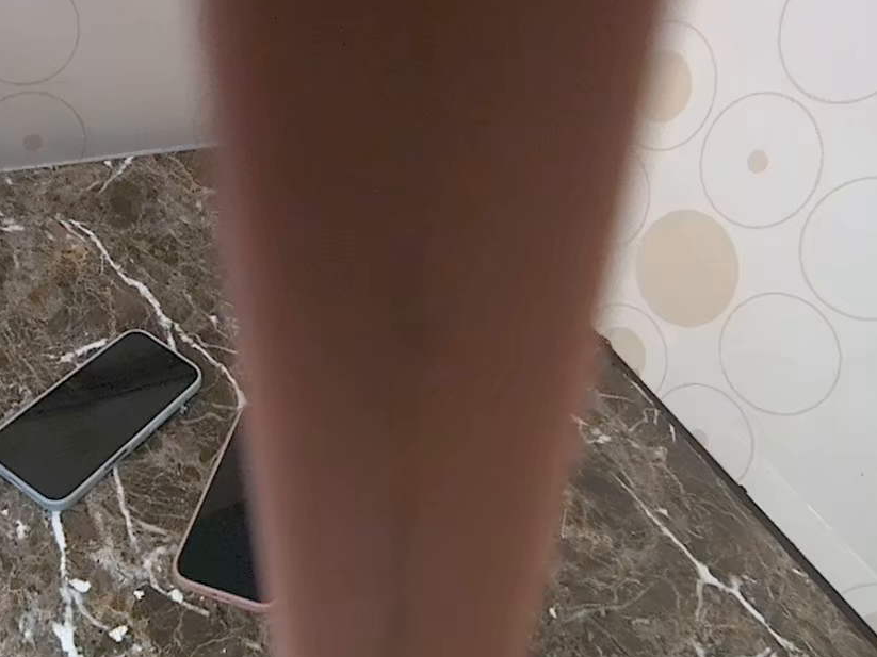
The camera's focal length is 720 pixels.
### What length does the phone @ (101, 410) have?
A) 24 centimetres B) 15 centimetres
B

